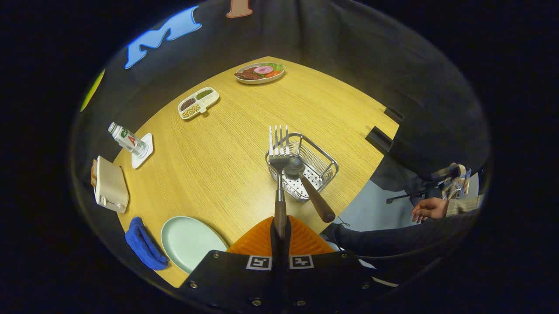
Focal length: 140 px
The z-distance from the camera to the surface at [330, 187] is 26 cm.
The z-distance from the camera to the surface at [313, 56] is 53 cm.
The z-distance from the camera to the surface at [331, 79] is 48 cm.
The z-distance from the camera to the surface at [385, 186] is 110 cm.
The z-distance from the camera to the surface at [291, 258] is 6 cm.
